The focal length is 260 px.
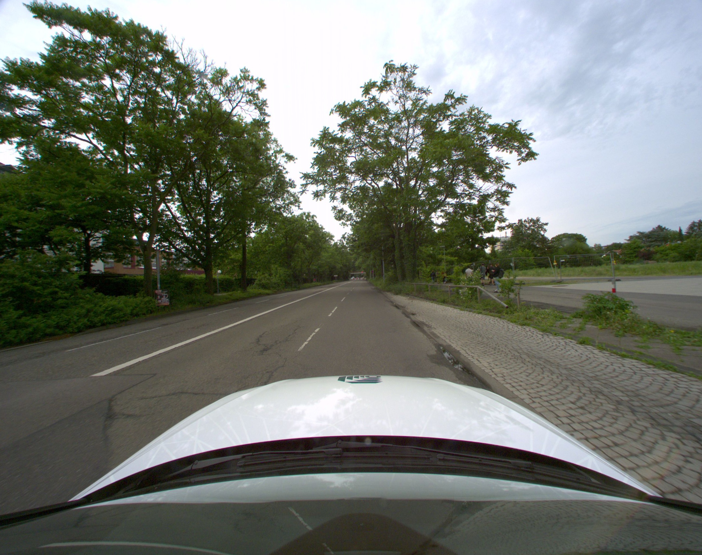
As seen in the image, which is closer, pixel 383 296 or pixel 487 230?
pixel 383 296

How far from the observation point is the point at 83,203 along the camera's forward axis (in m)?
11.8

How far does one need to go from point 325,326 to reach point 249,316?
4.22 m

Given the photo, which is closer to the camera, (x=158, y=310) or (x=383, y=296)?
(x=158, y=310)

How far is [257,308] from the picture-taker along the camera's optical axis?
45.5 feet

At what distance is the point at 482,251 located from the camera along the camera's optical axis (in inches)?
1213

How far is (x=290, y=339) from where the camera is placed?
253 inches

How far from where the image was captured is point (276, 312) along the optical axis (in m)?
11.3

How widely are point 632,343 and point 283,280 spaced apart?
36.9 meters

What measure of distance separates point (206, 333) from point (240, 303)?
11742 millimetres

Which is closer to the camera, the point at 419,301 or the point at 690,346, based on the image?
the point at 690,346

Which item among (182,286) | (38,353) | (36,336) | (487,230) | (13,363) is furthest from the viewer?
(487,230)

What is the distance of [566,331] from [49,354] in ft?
39.4

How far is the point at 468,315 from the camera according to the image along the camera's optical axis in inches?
335

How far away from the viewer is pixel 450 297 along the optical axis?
42.3 ft

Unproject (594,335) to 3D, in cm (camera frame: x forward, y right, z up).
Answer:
(511, 463, -114)

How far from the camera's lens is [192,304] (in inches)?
678

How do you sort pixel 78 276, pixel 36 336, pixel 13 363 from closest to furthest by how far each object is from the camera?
pixel 13 363
pixel 36 336
pixel 78 276

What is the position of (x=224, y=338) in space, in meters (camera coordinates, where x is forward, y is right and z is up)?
(6.75, -3.37, -1.58)

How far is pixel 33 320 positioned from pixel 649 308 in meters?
18.7

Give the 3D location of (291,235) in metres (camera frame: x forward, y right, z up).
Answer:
(40.05, -9.83, 6.06)

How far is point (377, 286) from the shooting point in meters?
34.0

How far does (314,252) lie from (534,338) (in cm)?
4310
